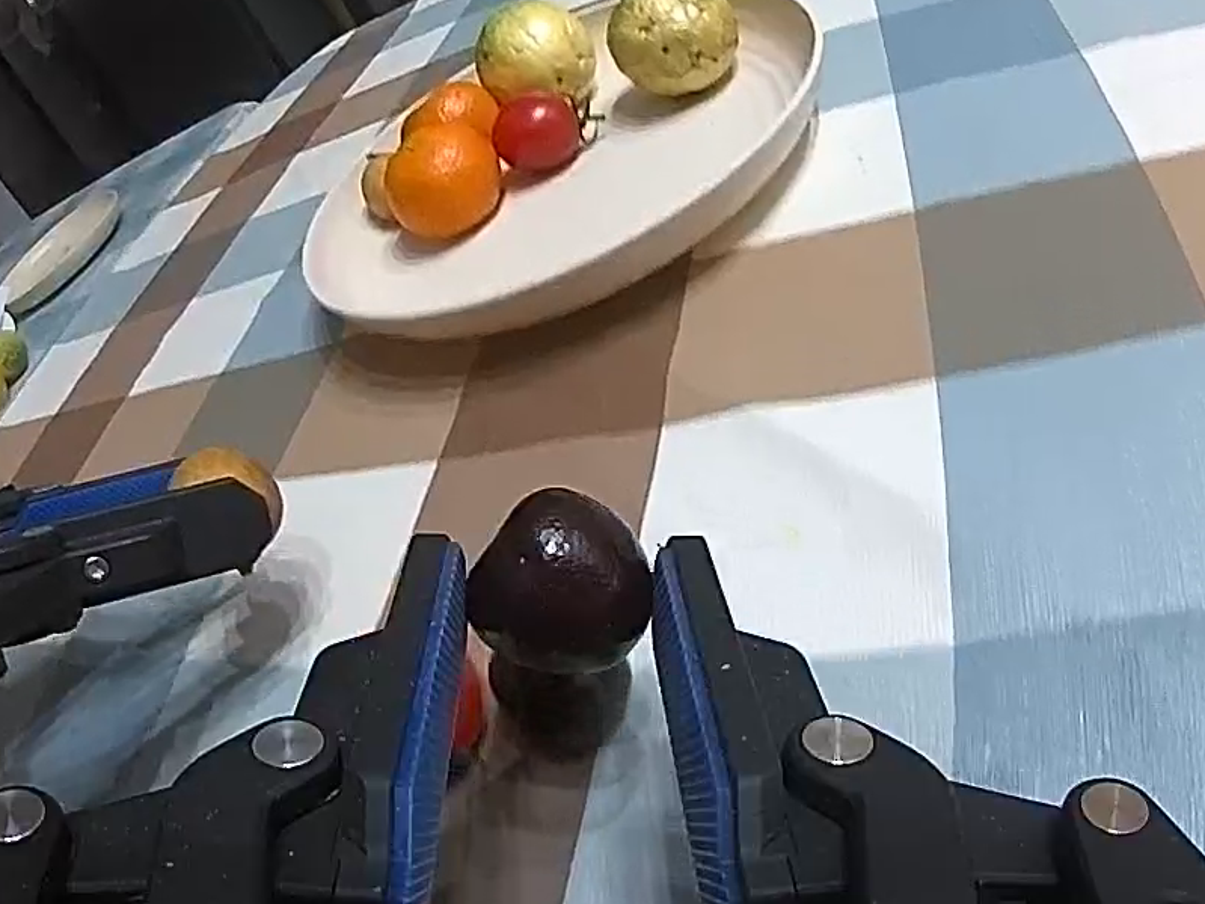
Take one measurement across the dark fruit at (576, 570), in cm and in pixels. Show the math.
True span ≈ 2.5 cm
Endpoints: (514, 662), (616, 514)
Span in the image = sqrt((616 - 514)^2 + (662 - 514)^2) = 180 px
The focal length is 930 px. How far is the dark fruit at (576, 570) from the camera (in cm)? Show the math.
Depth = focal length * true span / span in the image = 930 * 2.5 / 180 = 12.9 cm
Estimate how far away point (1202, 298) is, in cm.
16.8
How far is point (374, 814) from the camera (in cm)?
7.2
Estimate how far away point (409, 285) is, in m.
0.322
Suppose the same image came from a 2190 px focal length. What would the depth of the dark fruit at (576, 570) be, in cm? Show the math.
Depth = focal length * true span / span in the image = 2190 * 2.5 / 180 = 30.4 cm
